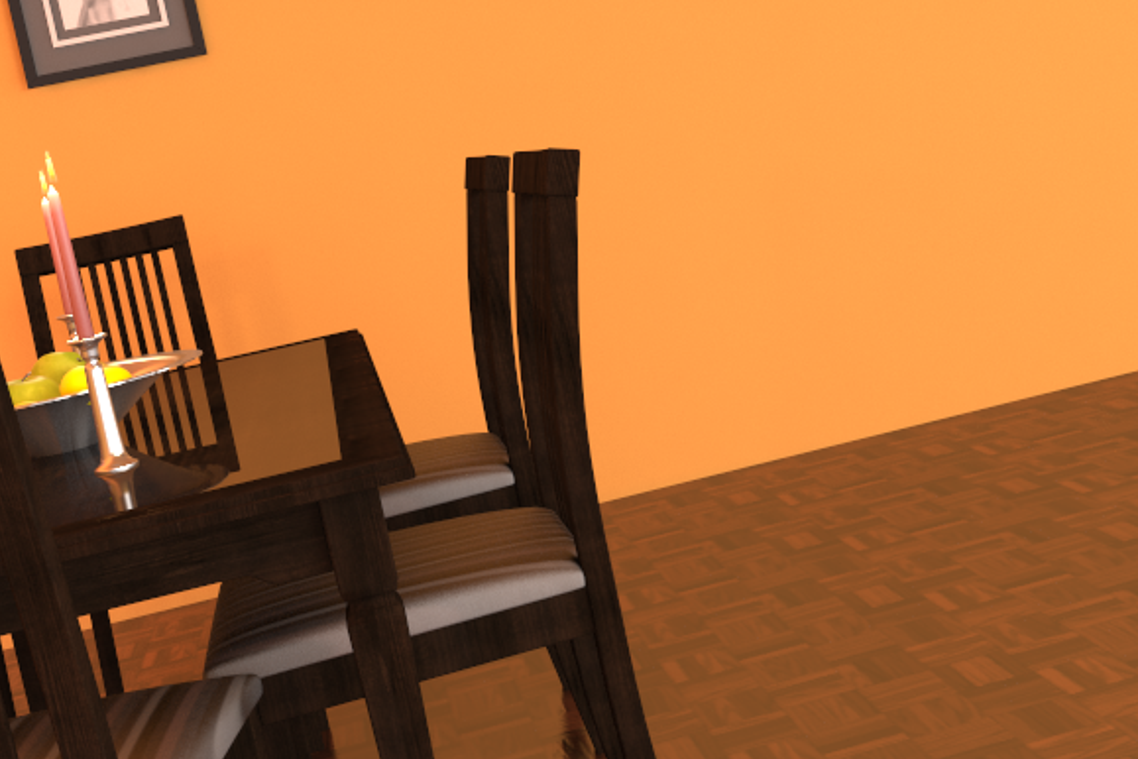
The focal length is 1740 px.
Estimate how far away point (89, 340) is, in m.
1.710
